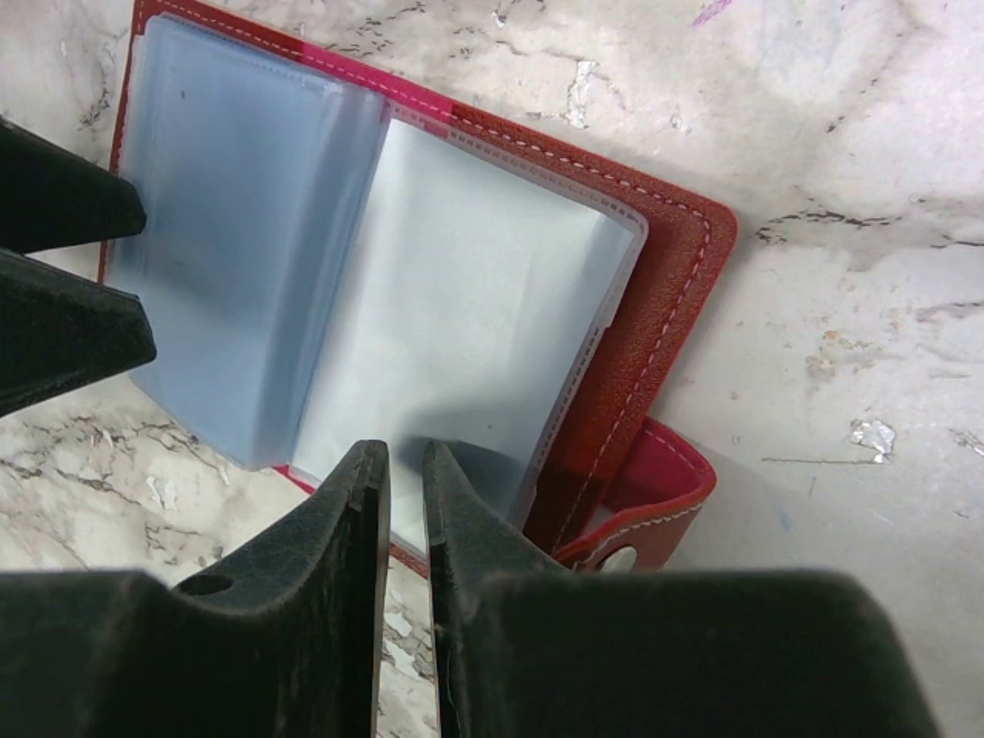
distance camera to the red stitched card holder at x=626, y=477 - 12.9 centimetres.
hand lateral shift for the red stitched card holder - 4.4 centimetres to the right.
